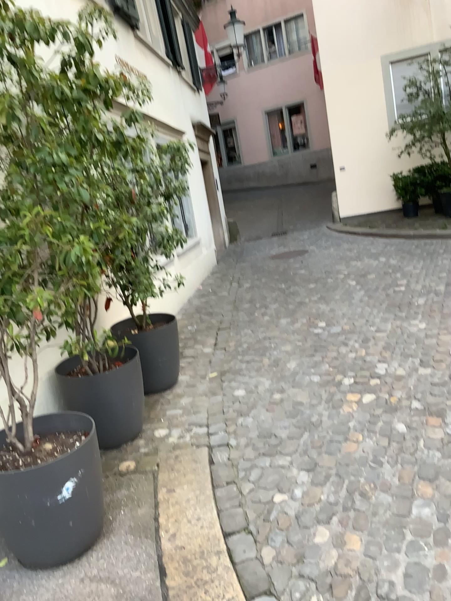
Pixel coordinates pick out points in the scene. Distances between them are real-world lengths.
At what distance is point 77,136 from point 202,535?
1897 millimetres

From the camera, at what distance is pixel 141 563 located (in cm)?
218

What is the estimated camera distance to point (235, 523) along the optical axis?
2354 millimetres

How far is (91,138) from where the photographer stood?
2396 millimetres

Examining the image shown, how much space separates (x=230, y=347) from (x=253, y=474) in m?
2.07

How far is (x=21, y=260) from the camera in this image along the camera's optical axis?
7.59 feet

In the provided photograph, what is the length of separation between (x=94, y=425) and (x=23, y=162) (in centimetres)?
128

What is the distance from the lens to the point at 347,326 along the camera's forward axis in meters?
4.64

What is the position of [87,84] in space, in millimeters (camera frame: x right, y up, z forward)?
(-628, 965, 2262)

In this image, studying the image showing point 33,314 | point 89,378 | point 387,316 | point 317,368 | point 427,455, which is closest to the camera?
point 33,314

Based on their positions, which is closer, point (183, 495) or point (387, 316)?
point (183, 495)

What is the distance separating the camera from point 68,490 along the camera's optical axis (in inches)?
84.4

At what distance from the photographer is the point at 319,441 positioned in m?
2.89

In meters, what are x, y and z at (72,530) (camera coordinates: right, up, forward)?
(-0.68, -1.02, 2.21)

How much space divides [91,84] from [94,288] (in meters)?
0.95

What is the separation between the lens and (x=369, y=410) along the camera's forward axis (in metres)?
3.12

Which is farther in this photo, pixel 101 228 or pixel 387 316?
pixel 387 316

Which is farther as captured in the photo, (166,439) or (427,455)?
(166,439)

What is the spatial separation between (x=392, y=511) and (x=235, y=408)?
1423 millimetres

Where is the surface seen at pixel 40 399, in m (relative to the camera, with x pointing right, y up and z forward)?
(-1.22, -0.65, 3.28)

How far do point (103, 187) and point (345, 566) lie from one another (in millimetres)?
1924

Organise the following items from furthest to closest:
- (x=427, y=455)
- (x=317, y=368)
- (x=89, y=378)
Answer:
(x=317, y=368) → (x=89, y=378) → (x=427, y=455)

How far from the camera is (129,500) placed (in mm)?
2633
